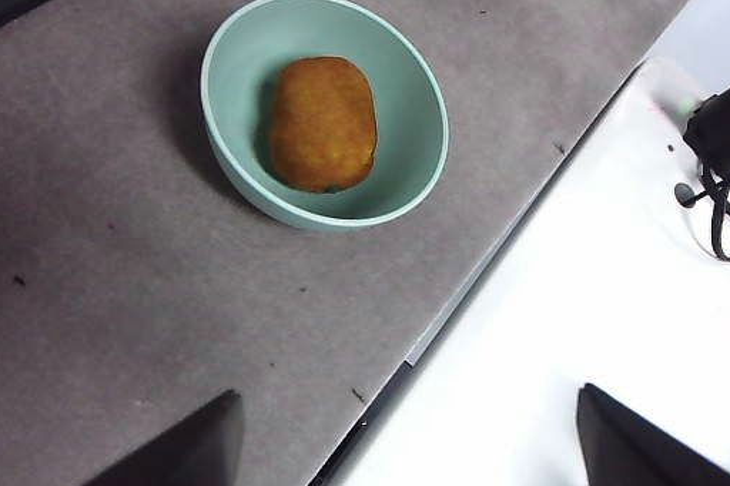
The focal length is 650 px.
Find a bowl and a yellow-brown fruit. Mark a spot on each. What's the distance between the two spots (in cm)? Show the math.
Bowl: at (231, 107), depth ~ 33.0 cm
Yellow-brown fruit: at (322, 123), depth ~ 31.0 cm
Offset across the image ~ 5.0 cm
Depth offset = 33.0 - 31.0 = 2.0 cm
Straight-line distance = sqrt(offset across the image**2 + depth offset**2) = sqrt(5.0**2 + 2.0**2) = 5.4 cm
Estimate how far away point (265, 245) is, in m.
0.327
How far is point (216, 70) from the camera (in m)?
0.297
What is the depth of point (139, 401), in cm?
28.0
